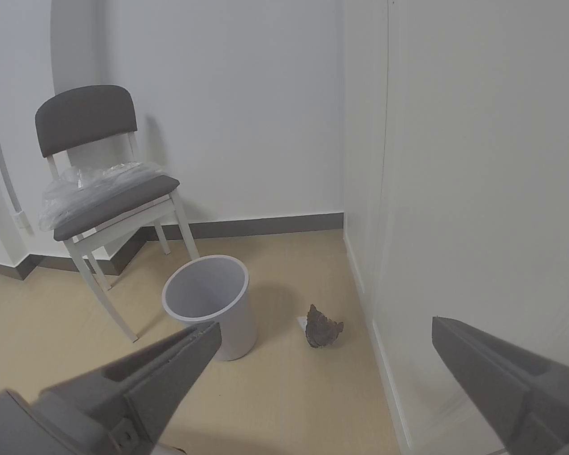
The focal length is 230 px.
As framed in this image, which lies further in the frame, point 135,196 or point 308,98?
point 308,98

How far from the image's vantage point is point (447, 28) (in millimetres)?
136

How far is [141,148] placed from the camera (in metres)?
0.98

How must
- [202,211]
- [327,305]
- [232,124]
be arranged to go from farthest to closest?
[202,211]
[232,124]
[327,305]

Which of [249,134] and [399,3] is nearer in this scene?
[399,3]

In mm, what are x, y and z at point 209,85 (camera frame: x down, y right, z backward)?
(-565, -324, -833)

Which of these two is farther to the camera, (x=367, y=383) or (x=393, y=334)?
(x=367, y=383)

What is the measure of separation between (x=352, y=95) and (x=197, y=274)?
666 mm

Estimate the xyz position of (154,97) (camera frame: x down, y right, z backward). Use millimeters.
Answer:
(-541, -581, -860)

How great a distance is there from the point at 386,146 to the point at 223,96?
2.530 ft

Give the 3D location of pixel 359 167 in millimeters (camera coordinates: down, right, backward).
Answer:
(-150, 186, -544)

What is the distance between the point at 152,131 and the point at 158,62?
297 mm

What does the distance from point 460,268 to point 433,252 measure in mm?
53

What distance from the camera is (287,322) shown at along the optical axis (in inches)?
28.85

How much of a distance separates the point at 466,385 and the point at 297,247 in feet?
3.32

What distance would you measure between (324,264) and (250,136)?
0.62 meters

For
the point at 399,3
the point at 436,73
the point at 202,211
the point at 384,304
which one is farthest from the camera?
the point at 202,211

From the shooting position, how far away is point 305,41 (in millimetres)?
726

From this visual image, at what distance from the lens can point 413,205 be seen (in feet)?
0.92

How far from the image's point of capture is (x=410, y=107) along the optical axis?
0.814 feet

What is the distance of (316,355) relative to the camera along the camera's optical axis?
24.46 inches

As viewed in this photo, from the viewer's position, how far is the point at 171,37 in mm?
728

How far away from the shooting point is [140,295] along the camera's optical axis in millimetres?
894
